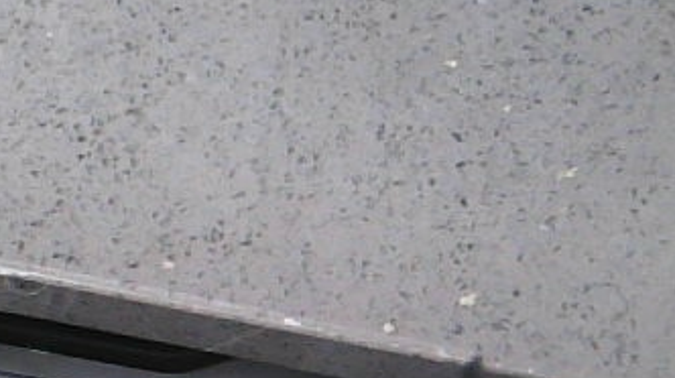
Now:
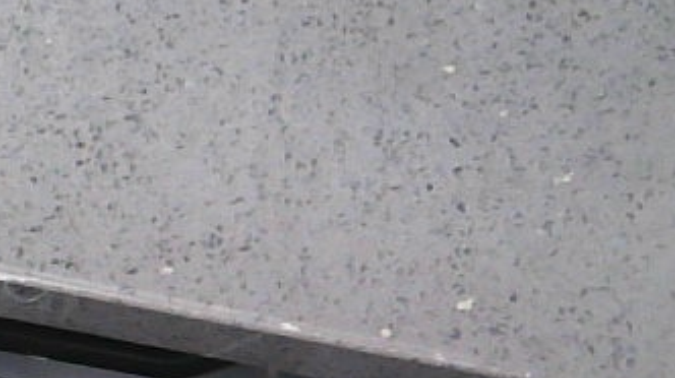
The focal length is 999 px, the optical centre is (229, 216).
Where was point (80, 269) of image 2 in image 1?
[81, 263]
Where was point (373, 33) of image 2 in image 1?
[375, 27]
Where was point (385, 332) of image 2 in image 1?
[387, 327]
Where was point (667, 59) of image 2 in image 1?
[671, 54]
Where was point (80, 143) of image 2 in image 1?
[81, 137]
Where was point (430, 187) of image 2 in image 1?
[432, 182]
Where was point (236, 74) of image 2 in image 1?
[238, 68]
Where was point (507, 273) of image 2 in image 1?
[510, 268]
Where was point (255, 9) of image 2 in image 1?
[257, 2]
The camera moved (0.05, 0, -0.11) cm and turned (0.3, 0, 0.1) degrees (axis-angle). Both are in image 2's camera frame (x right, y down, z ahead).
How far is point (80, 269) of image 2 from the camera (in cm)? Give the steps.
In image 1: (81, 263)
Lens distortion: small
Without the rotation = (81, 263) rotated by (-0.3, 0, -0.1) degrees = (81, 269)
Shift in x = 81 - 80 = 1 px, too small to triangulate
Depth by eye ~ 26.5 cm
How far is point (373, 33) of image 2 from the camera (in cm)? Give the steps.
In image 1: (375, 27)
Lens distortion: small
Without the rotation = (375, 27) rotated by (-0.3, 0, -0.1) degrees = (375, 32)
Shift in x = 375 - 373 = 2 px, too small to triangulate
Depth by eye ~ 29.5 cm
